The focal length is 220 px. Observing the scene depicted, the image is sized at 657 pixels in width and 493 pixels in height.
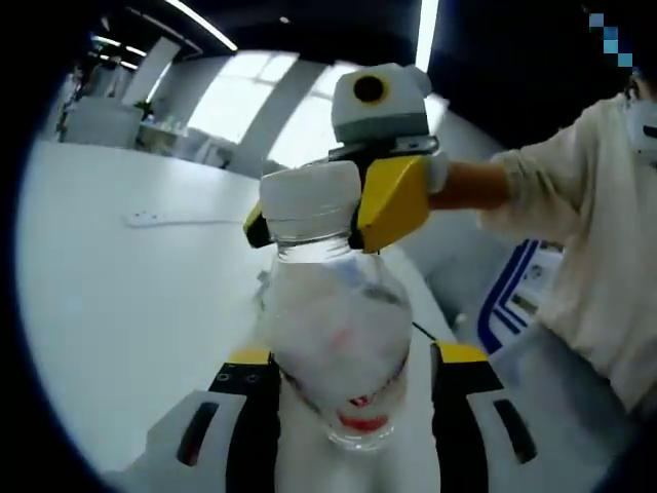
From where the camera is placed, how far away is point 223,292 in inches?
8.40

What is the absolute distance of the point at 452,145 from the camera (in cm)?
216.3

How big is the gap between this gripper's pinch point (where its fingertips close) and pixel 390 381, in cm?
5.3

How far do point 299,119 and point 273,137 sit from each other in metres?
0.416

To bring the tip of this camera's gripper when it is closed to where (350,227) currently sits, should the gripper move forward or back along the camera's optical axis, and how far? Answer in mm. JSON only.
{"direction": "back", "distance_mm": 63}

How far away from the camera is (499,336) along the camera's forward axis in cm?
144.7

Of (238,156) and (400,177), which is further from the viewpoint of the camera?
(238,156)

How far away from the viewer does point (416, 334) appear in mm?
385

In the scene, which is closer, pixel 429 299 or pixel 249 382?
pixel 249 382

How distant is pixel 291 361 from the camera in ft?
0.219

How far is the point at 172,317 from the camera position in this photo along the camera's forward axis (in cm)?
13.7

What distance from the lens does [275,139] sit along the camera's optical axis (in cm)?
251.0

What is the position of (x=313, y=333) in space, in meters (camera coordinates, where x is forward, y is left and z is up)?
(0.060, 0.011, -0.023)

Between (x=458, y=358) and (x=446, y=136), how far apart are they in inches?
108.77

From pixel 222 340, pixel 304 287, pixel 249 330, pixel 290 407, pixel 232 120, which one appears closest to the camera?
pixel 304 287

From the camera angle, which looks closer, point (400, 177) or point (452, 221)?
point (400, 177)

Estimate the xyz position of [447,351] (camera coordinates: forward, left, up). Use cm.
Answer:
(9.3, -4.8, -4.9)

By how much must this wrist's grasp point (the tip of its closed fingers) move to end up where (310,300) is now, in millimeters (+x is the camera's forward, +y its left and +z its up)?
(-64, 9, 37)

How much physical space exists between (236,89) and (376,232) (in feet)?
13.326

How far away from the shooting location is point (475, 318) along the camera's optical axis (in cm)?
185.3

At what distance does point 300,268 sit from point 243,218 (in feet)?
1.578

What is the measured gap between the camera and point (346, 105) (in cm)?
13.6

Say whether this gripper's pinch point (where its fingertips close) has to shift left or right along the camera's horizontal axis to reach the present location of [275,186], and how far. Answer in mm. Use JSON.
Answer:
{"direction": "left", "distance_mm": 17}

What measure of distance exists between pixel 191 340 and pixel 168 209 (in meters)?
0.291

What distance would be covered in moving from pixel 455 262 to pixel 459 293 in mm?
355

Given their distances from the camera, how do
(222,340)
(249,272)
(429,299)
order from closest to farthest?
1. (222,340)
2. (249,272)
3. (429,299)

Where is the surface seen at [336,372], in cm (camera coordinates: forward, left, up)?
(6.3, 0.4, -3.9)
